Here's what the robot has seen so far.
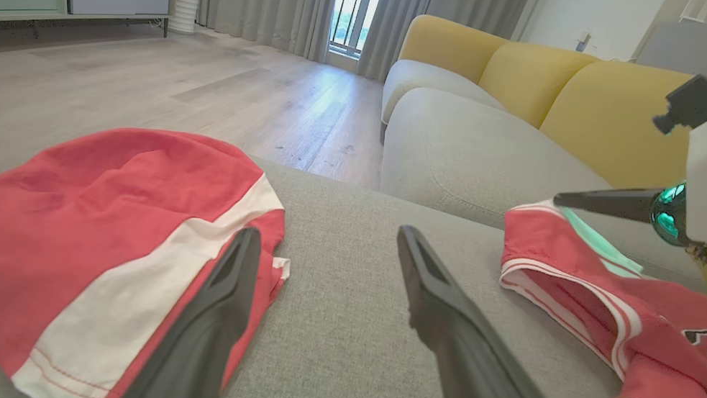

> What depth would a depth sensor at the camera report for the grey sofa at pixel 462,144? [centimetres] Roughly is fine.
Approximately 81 cm.
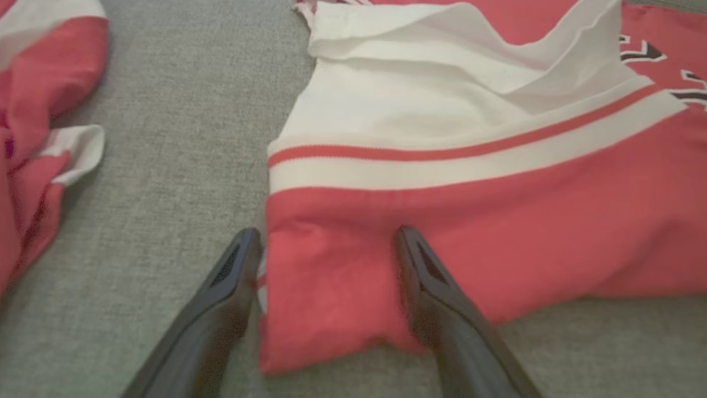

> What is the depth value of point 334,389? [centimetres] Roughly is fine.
About 8 cm.
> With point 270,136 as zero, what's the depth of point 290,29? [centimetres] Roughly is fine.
The gap is 4 cm.
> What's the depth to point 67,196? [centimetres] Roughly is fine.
Close to 9 cm.
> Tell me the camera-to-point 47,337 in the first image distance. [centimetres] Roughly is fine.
Its depth is about 14 cm.
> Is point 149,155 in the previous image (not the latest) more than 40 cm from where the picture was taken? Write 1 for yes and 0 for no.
0
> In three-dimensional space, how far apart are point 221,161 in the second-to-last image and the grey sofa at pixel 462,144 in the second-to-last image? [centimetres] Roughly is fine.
It comes to 63 cm.
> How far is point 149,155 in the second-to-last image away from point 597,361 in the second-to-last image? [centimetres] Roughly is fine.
That's roughly 37 cm.
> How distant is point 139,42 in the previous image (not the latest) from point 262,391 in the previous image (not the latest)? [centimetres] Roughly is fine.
Around 268 cm.
